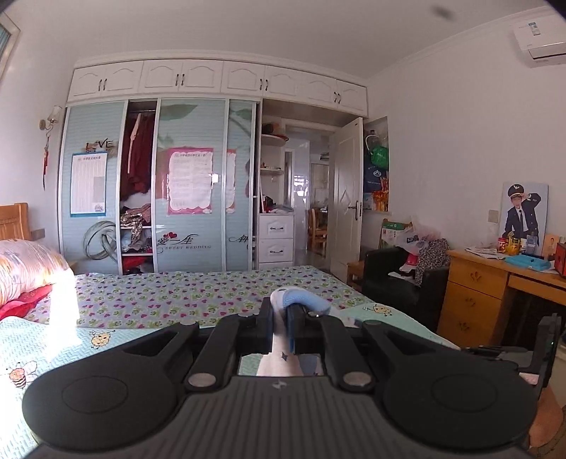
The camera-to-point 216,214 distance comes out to two hundred fifty-one centimetres.
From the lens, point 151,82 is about two hundred seven centimetres away.
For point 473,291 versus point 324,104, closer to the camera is point 473,291.
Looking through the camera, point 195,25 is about one hundred sixty-eight centimetres away.
